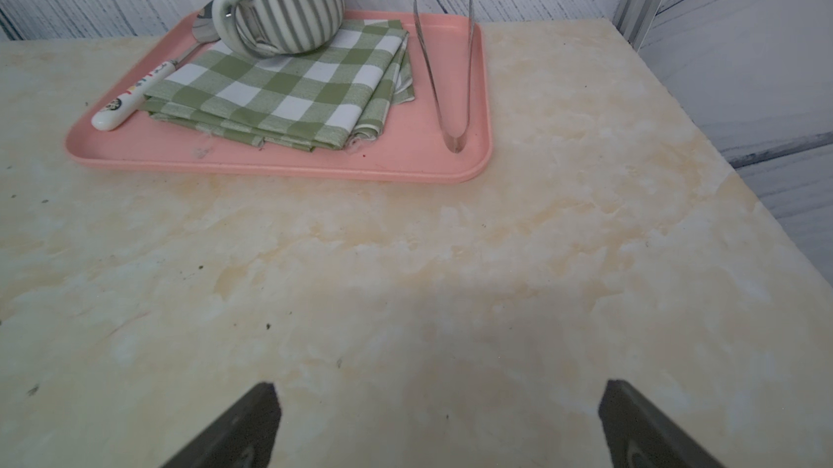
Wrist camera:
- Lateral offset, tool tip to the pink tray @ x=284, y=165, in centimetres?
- 11.1 cm left
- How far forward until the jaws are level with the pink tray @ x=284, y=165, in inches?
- 5.9 in
